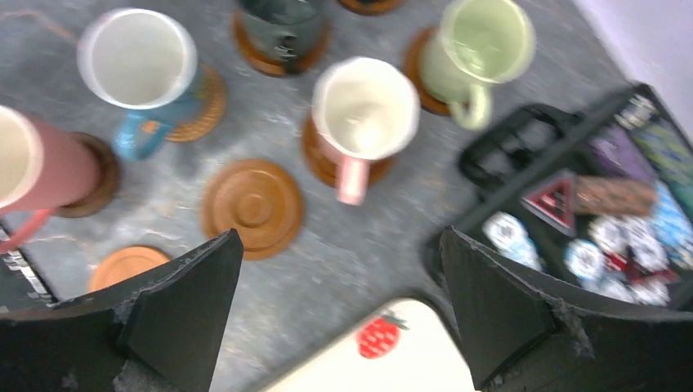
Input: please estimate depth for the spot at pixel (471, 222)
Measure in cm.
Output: 36.5 centimetres
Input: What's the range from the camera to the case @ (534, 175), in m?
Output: 0.376 metres
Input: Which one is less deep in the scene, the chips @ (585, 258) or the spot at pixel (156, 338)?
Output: the spot at pixel (156, 338)
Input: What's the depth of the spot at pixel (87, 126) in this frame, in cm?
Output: 37.6 centimetres
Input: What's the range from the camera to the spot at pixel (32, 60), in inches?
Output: 14.7 inches
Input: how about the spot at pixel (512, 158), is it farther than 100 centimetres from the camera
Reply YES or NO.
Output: NO
